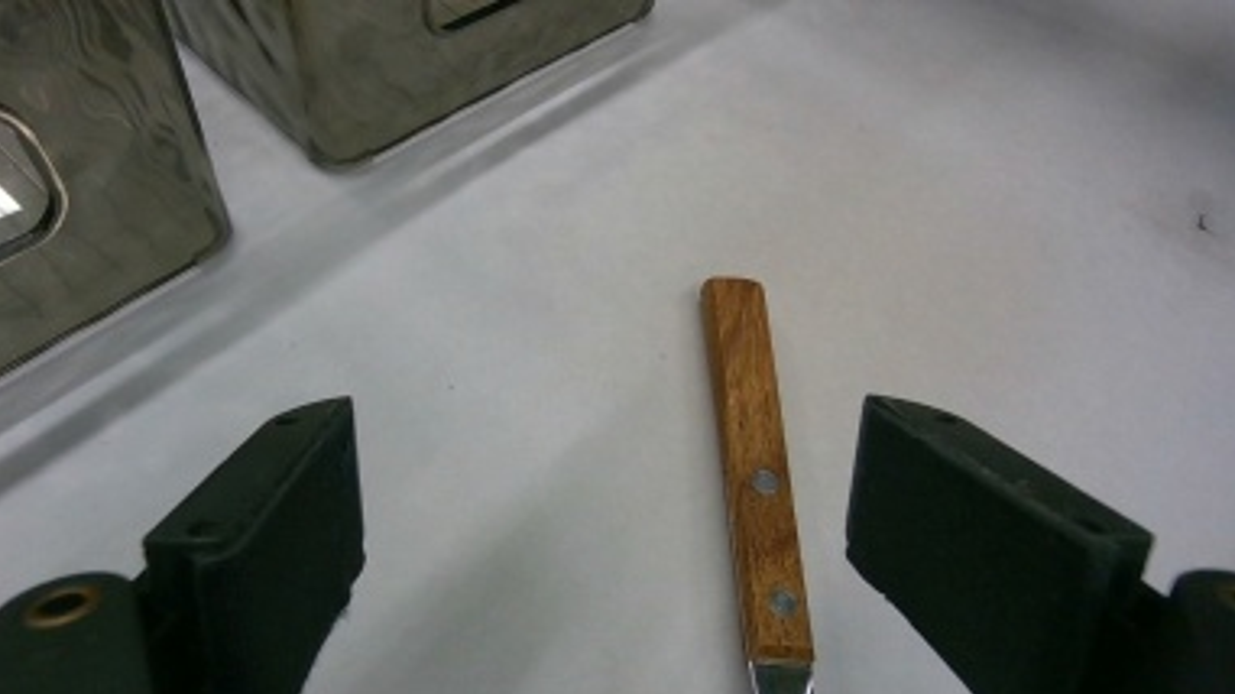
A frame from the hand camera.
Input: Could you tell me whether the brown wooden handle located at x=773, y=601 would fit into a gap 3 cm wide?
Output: yes
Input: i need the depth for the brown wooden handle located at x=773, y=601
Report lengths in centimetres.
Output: 14.1 cm
